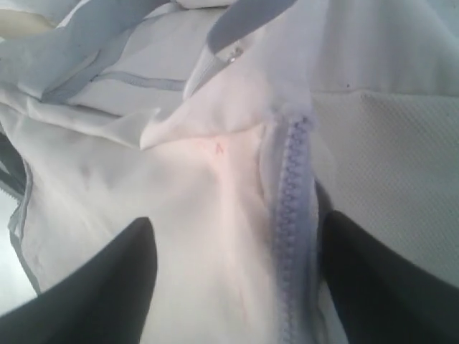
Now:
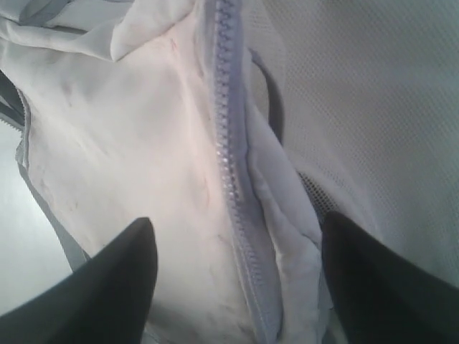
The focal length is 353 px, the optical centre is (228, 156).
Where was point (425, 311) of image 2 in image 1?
on the gripper
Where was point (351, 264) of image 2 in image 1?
on the gripper
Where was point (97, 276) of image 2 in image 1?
on the gripper
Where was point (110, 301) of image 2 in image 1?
on the gripper
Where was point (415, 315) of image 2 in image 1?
on the gripper
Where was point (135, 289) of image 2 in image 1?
on the gripper
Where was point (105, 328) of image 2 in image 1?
on the gripper
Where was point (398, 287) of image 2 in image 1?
on the gripper
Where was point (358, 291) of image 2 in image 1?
on the gripper
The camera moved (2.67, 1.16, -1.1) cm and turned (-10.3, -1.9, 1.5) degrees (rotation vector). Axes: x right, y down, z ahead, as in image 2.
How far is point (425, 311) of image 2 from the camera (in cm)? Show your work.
Match in image 1: it moves with the camera, so can't triangulate
Depth by eye ~ 6.4 cm
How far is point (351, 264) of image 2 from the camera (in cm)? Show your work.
Match in image 1: it moves with the camera, so can't triangulate
Depth by eye ~ 9.4 cm
